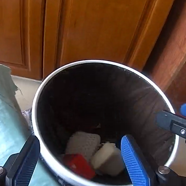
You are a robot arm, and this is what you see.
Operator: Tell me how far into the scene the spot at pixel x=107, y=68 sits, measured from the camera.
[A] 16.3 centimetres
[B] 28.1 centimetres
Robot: B
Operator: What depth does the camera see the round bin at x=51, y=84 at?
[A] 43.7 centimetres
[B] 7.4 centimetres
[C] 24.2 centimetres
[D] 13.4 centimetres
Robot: C
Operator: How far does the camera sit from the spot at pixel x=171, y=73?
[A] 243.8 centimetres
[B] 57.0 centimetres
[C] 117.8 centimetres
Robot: B
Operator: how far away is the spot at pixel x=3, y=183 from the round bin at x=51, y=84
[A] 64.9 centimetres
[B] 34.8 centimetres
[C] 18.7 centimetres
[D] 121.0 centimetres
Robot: C
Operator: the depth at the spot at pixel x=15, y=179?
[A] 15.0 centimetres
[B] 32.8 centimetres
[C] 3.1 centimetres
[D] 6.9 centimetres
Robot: D
